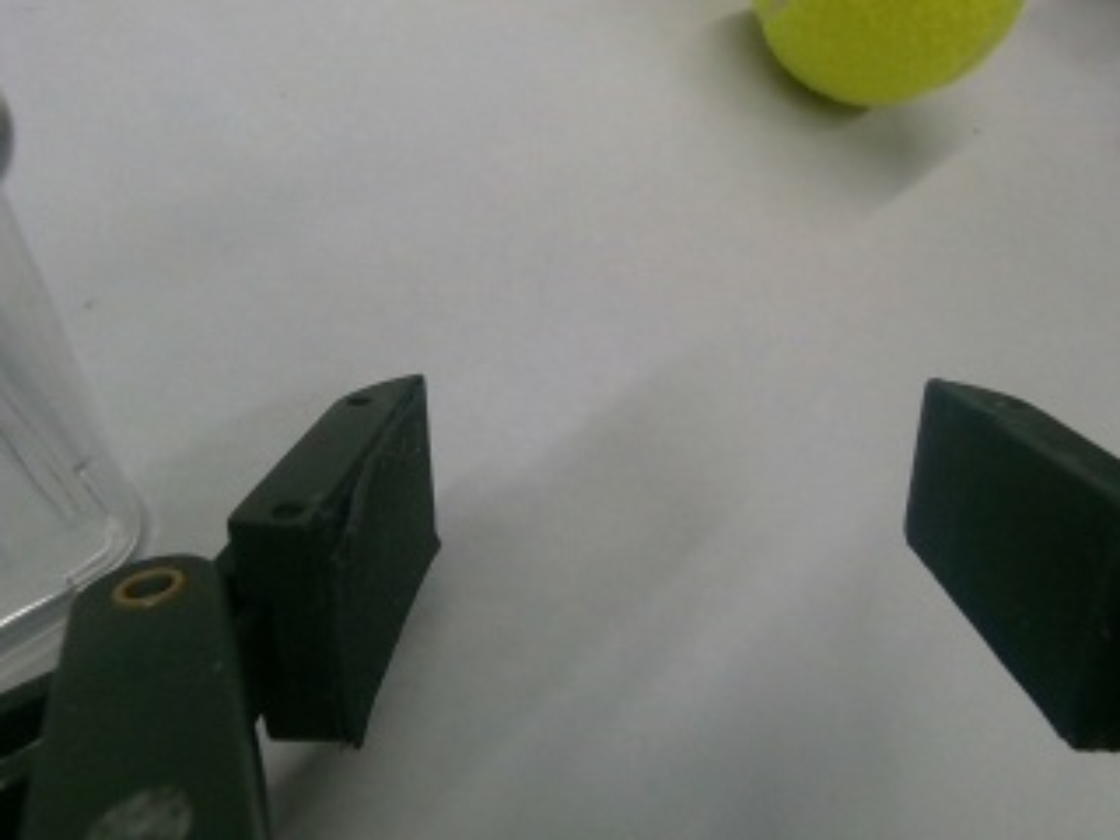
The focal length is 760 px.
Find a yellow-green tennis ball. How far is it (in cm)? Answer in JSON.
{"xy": [869, 50], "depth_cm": 17.5}
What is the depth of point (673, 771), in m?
0.12
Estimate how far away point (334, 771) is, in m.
0.10
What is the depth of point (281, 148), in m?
0.14
